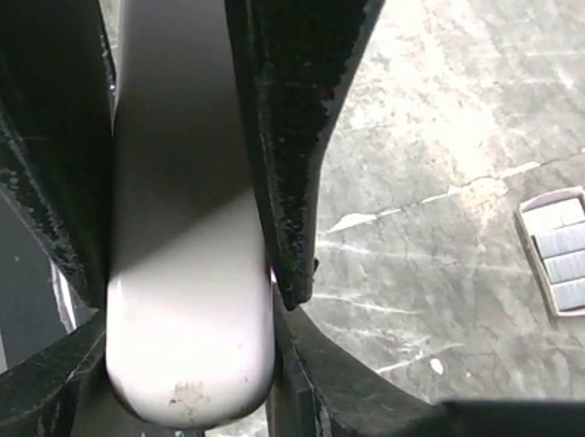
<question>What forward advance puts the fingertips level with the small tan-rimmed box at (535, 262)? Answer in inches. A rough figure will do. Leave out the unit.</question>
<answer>4</answer>
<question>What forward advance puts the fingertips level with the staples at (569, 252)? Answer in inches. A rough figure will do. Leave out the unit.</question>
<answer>3</answer>
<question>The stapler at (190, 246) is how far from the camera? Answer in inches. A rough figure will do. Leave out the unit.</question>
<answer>4</answer>
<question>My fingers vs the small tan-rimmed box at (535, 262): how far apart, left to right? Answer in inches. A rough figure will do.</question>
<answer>right by 6</answer>
